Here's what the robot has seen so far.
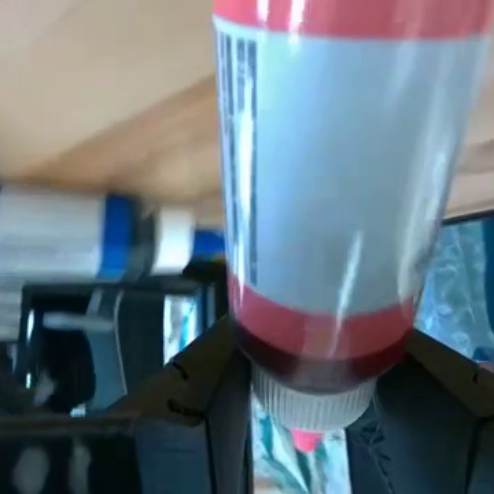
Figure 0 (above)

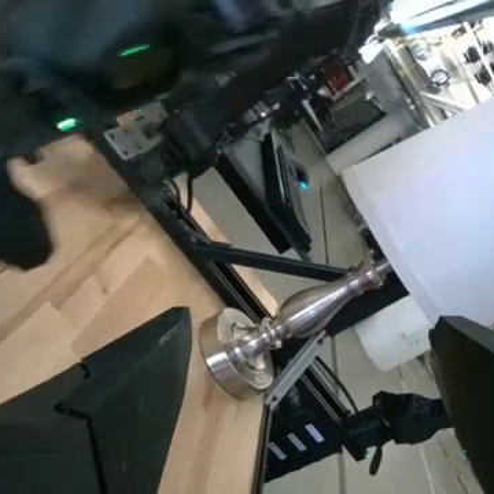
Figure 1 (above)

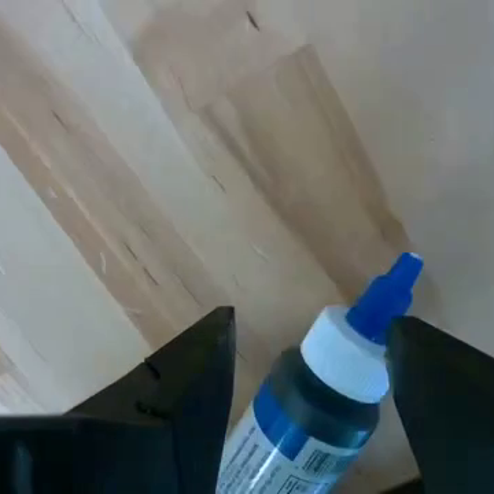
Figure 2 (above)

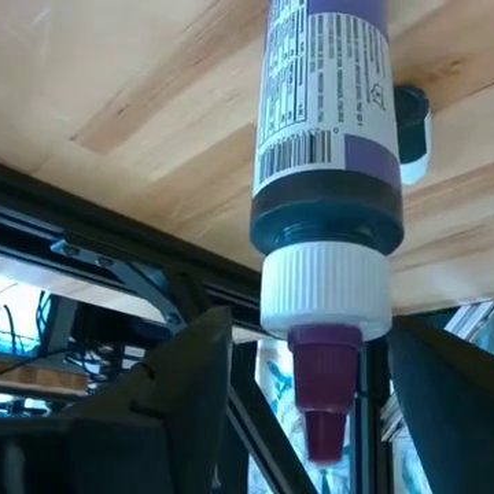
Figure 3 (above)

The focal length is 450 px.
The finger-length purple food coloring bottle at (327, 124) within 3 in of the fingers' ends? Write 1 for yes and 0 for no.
1
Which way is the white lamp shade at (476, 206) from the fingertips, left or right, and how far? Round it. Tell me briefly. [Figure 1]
Should be 7 in right.
